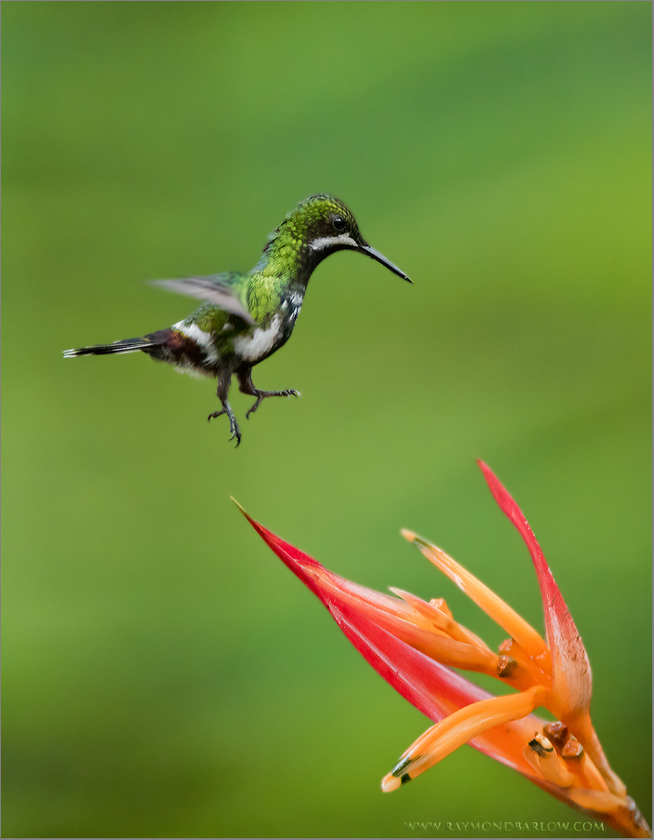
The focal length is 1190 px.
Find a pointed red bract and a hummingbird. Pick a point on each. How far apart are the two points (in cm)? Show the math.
Pointed red bract: pixel (408, 662), depth ≈ 24.2 cm
Hummingbird: pixel (250, 303), depth ≈ 20.4 cm
Gap in the image plane ≈ 7.6 cm
Depth gap = 24.2 - 20.4 = 3.8 cm
Distance = sqrt(gap in the image plane^2 + depth gap^2) = sqrt(7.6^2 + 3.8^2) = 8.5 cm
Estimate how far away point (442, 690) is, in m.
0.243
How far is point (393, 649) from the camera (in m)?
0.239
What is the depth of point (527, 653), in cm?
24.8
